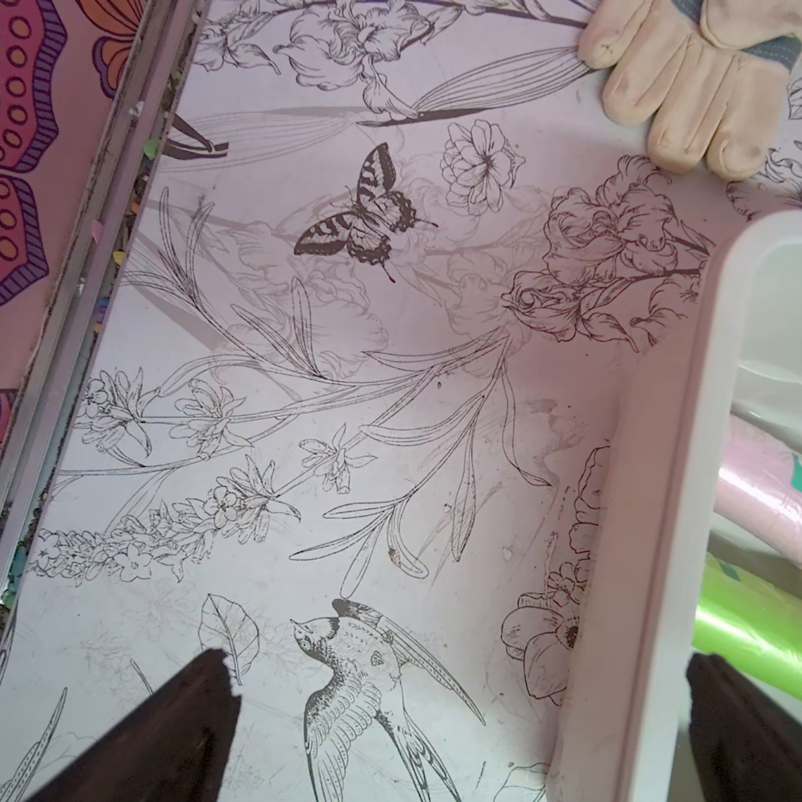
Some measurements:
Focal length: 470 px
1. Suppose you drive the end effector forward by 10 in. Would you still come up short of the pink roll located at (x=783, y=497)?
No.
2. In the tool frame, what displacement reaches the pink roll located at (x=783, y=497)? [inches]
6.7 in to the right, 2.4 in down, 5.6 in forward.
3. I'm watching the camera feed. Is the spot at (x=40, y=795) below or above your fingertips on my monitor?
Below.
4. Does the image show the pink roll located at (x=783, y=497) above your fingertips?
Yes.
